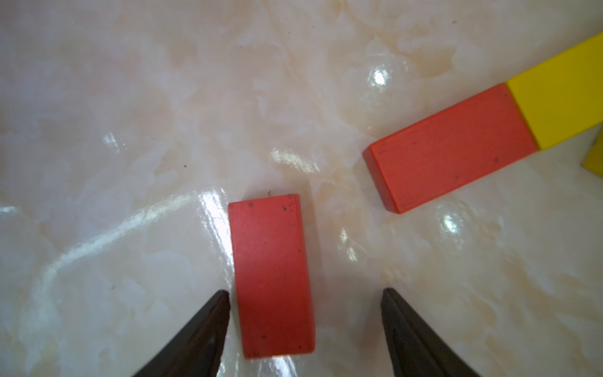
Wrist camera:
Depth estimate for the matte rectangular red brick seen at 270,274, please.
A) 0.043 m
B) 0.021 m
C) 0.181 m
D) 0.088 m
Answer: D
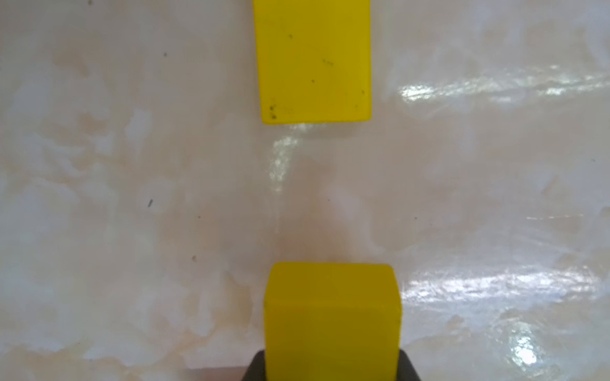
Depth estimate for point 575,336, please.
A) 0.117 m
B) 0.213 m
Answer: A
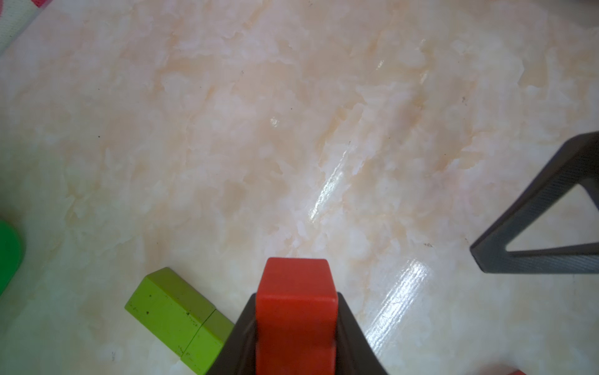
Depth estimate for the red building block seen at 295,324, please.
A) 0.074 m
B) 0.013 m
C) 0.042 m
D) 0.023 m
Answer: A
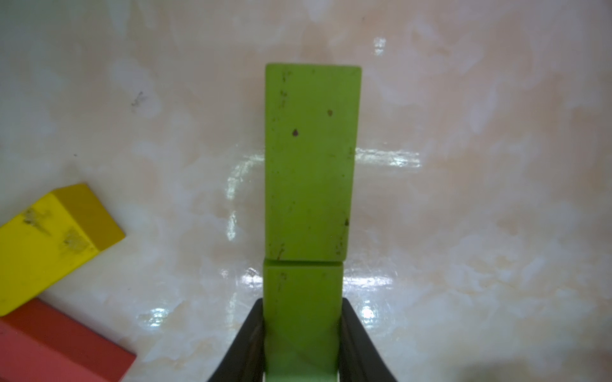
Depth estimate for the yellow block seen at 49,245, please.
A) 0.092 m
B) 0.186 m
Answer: A
